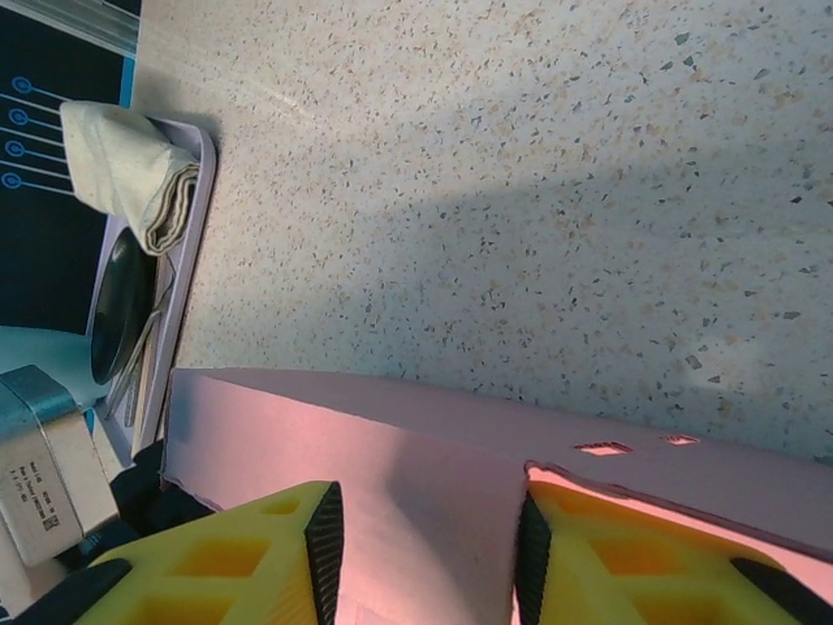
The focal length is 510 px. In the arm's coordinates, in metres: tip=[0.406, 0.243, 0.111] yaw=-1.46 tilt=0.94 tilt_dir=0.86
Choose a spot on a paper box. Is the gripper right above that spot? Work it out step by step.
Paper box: pixel (430, 444)
Spot straight below the gripper: (426, 507)
Gap right in the picture ≈ 0.001 m
Gap up in the picture ≈ 0.012 m
Picture right, in the arm's axes = (cos(yaw), sin(yaw)) = (cos(-1.46), sin(-1.46)) = (0.111, -0.994)
Picture up, in the arm's axes = (-sin(yaw), cos(yaw)) = (0.994, 0.111)
Move = gap right · picture right + gap up · picture up = 0.001 · (0.111, -0.994) + 0.012 · (0.994, 0.111) = (0.012, 0.000) m
New position = tip + move = (0.406, 0.243) + (0.012, 0.000) = (0.418, 0.243) m
Length of the move = √(0.012² + 0.000²) = 0.012 m
Lined up (within 0.02 m)? 0.012 < 0.02, so yes
